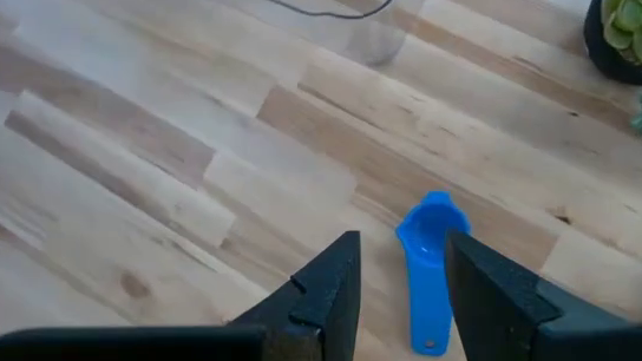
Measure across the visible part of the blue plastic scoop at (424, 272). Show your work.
Real size ≈ 12.7 cm
Opposite edges: (411, 342), (440, 191)
Apparent size = √((440 - 411)² + (342 - 191)²) = 154 px
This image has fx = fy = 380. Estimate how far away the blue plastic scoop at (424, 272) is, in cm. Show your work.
Distance = focal length × real size / apparent size = 380 × 12.7 / 154 = 31.3 cm
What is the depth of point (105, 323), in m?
0.366
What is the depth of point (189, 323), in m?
0.355
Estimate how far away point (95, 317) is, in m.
0.368
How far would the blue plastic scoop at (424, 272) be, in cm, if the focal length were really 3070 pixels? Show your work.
Distance = focal length × real size / apparent size = 3070 × 12.7 / 154 = 253.2 cm
